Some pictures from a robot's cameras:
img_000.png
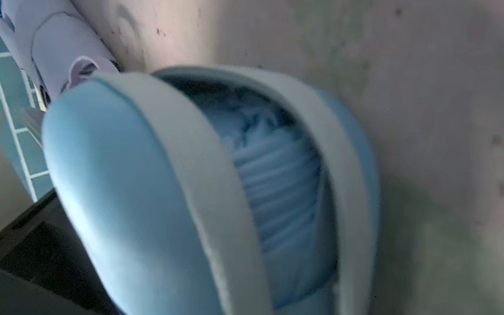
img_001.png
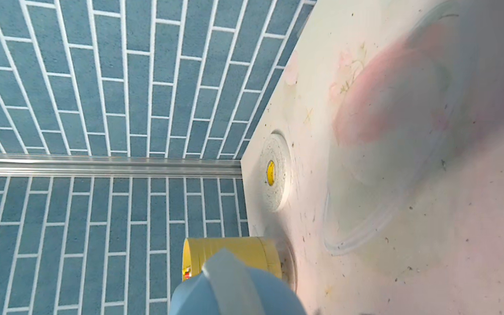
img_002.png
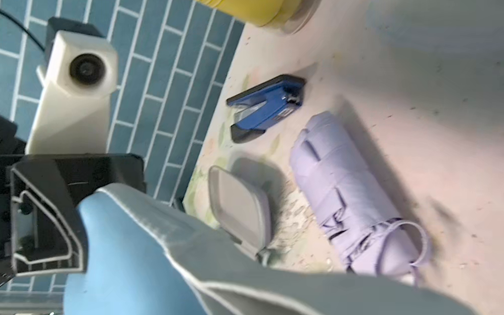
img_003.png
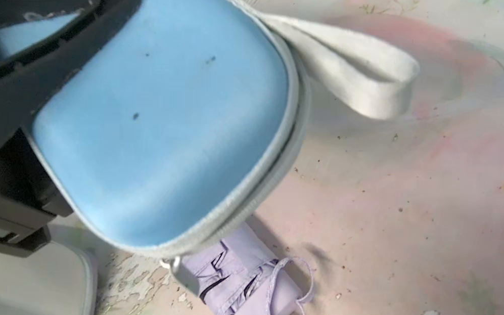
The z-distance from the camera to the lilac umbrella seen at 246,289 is 25.3 cm.
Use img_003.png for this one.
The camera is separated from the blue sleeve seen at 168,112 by 10.3 cm.
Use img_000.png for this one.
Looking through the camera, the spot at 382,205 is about 7.5 cm away.
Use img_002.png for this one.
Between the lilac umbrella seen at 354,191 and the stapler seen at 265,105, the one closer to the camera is the lilac umbrella.
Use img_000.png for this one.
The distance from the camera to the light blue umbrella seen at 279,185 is 6.2 cm.
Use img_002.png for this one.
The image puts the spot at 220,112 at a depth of 65.1 cm.
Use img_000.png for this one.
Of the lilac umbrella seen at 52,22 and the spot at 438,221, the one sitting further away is the lilac umbrella seen at 52,22.
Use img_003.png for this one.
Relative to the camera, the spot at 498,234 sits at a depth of 24.5 cm.
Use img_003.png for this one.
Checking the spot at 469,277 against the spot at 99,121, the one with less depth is the spot at 99,121.
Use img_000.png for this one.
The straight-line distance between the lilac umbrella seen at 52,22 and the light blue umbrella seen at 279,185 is 18.7 cm.
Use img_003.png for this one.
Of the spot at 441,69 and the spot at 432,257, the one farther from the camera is the spot at 441,69.
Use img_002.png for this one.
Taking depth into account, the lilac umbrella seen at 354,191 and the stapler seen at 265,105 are 19.8 cm apart.
